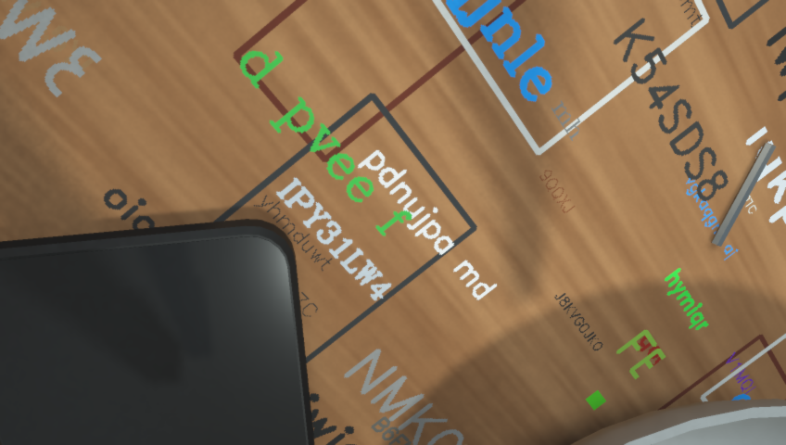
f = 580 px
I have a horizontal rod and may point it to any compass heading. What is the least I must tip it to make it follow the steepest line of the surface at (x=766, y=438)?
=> 33°
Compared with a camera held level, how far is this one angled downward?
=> 68°
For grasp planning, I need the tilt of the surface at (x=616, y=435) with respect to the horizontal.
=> 62°
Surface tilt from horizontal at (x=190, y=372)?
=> 0°
